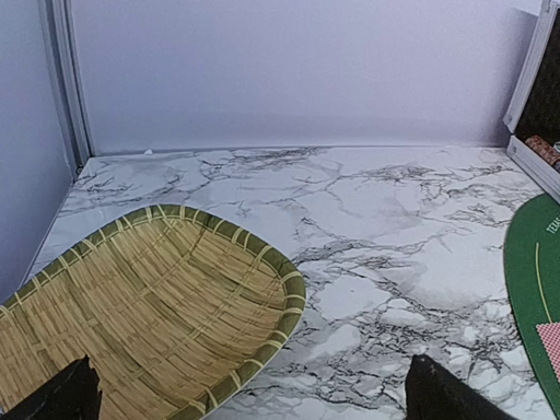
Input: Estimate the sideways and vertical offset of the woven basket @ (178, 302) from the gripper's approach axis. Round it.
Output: 2 in to the left, 4 in down
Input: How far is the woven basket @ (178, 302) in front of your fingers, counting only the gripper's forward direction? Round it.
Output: 5 in
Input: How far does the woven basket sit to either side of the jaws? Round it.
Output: 2 in to the left
